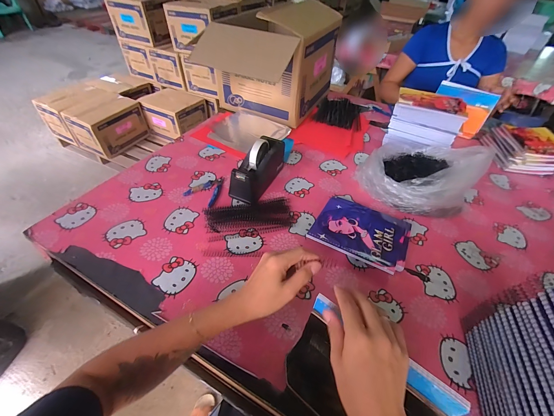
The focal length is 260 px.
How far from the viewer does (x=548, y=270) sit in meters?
0.612

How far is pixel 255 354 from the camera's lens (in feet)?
1.470

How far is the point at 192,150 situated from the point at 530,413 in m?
0.934

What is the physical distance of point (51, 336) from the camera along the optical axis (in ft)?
4.334

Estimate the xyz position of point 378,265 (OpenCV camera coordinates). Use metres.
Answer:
(0.215, 0.122, 0.554)

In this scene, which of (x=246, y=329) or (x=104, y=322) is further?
(x=104, y=322)

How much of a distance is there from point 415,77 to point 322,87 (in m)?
0.442

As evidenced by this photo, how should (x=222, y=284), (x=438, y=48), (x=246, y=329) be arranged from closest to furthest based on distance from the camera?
(x=246, y=329)
(x=222, y=284)
(x=438, y=48)

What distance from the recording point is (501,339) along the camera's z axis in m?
0.397

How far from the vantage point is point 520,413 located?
339 millimetres

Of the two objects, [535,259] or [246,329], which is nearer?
[246,329]

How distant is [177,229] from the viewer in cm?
63.4

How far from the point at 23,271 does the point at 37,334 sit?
500 millimetres

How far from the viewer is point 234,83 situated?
1.022 metres

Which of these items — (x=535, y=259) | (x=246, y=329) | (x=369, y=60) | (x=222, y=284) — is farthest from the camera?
(x=369, y=60)

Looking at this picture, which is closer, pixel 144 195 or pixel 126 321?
pixel 126 321

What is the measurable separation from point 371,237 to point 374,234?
1.4 cm

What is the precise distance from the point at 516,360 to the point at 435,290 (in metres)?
0.194

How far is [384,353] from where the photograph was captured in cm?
27.4

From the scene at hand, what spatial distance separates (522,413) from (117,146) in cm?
265.5

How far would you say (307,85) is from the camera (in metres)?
0.981

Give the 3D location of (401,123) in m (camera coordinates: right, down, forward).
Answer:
(0.416, -0.282, 0.880)

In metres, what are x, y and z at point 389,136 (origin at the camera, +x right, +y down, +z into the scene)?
(0.391, -0.249, 0.916)
